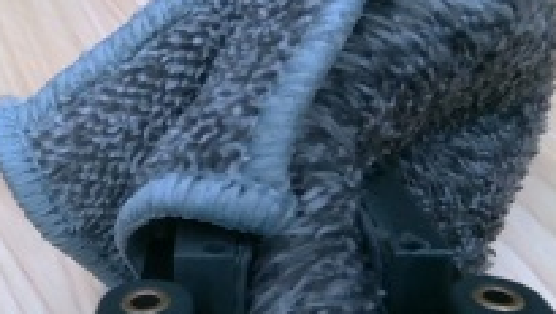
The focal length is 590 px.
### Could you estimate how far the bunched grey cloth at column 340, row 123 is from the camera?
9.1 centimeters

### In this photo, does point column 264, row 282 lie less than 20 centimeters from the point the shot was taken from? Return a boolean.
true

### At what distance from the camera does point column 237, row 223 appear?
7.9 centimeters

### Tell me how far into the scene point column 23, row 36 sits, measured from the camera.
19.1 centimeters

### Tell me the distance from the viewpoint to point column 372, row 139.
9.6 centimeters

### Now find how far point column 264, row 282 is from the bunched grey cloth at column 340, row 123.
2.8 centimeters

